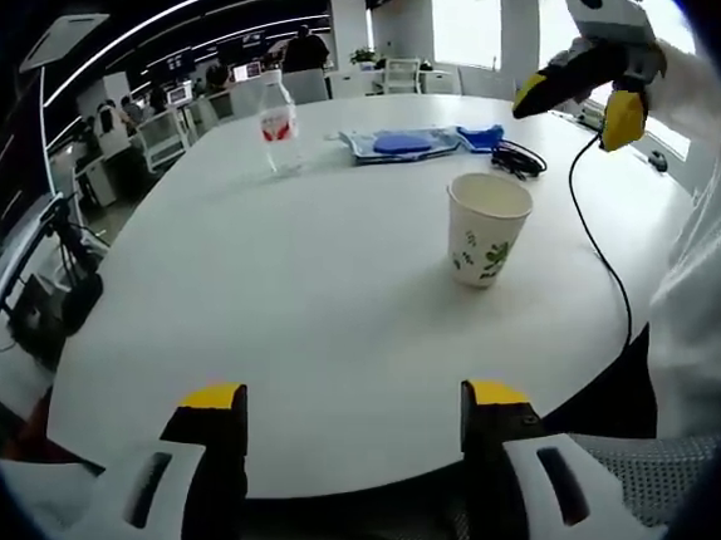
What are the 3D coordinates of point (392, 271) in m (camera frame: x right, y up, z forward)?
(0.029, -0.002, 0.239)

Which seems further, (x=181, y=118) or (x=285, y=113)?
(x=181, y=118)

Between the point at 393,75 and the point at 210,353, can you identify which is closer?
the point at 210,353

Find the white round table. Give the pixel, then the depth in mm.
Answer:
(322, 297), 223 mm

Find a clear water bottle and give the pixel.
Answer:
(278, 123)

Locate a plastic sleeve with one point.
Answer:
[403,143]

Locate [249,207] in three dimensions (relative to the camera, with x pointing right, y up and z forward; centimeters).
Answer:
(-15.5, 8.7, 34.0)

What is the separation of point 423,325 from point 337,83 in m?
3.260

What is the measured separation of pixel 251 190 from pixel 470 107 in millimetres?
836

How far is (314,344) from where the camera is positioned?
19.2 cm

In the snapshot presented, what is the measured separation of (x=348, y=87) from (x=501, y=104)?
237.1cm

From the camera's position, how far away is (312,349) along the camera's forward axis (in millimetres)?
189

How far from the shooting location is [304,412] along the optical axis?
15.4 centimetres

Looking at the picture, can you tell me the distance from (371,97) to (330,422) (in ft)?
3.601

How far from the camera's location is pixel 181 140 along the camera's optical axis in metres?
1.940

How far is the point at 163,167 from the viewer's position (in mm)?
2011

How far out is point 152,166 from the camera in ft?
6.330

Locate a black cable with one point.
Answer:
(516, 158)

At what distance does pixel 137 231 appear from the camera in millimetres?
341

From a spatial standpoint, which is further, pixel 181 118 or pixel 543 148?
pixel 181 118

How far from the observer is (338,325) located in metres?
0.203

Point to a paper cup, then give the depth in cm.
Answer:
(487, 227), 17.1 cm
